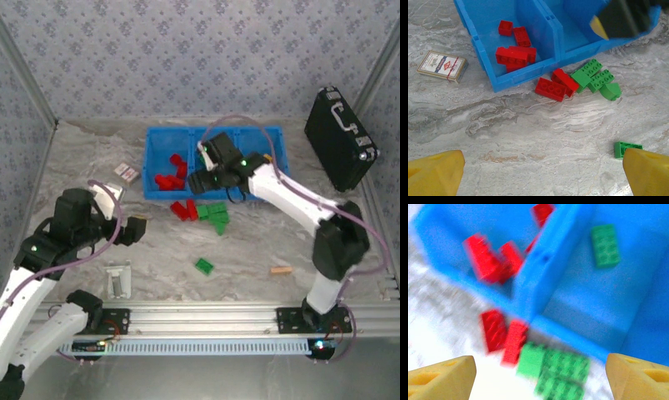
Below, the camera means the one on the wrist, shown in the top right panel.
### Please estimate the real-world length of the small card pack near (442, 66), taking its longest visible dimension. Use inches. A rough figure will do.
4 inches end to end.

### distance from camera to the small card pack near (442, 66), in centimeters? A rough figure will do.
Somewhere near 35 centimeters.

